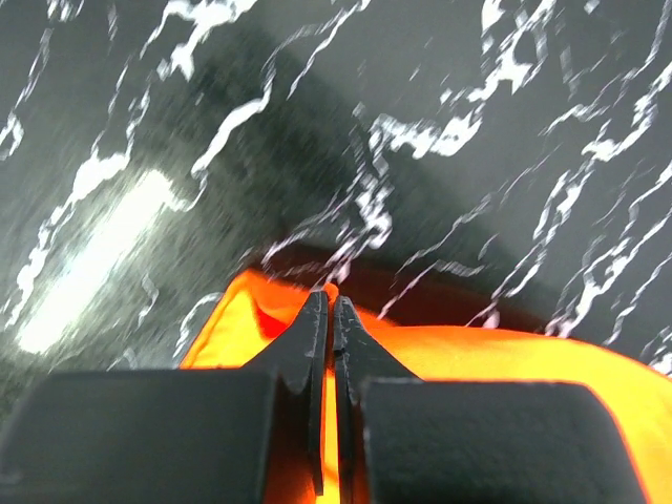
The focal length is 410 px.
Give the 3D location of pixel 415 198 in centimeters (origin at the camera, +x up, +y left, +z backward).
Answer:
(3.3, -4.5, -23.9)

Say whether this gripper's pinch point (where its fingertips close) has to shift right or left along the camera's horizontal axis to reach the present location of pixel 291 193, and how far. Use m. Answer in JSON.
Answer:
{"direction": "left", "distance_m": 0.023}

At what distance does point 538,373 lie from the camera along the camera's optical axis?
25.0cm

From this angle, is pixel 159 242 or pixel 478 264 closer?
pixel 159 242

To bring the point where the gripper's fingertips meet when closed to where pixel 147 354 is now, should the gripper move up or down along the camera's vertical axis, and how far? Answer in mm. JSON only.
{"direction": "down", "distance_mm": 34}

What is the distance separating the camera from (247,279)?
224mm

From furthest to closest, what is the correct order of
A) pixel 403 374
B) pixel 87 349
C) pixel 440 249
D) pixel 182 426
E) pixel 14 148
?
pixel 440 249
pixel 87 349
pixel 14 148
pixel 403 374
pixel 182 426

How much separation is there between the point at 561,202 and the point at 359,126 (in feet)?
0.468

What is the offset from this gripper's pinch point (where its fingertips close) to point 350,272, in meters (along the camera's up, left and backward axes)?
(0.010, -0.009, -0.088)

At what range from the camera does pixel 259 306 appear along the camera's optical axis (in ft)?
0.723

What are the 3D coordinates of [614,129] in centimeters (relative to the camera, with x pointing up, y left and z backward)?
(8.2, -18.0, -26.4)

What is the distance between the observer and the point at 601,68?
254mm

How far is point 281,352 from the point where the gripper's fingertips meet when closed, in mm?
59

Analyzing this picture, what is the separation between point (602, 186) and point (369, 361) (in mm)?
256

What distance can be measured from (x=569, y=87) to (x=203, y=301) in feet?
0.832

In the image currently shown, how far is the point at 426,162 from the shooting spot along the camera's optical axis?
0.779ft

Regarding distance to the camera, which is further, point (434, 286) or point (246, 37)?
point (434, 286)

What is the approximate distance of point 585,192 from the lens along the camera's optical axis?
0.873 feet

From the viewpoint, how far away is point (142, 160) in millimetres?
203

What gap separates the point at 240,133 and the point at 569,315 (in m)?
0.244

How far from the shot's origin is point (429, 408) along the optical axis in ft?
0.134

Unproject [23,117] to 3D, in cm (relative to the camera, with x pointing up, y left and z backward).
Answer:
(6.4, 14.6, -18.8)

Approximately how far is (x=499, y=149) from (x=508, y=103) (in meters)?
0.027

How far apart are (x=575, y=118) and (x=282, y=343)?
252mm

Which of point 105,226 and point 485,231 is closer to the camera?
point 105,226

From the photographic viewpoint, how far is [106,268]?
0.679ft

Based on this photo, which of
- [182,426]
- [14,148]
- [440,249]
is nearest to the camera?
[182,426]
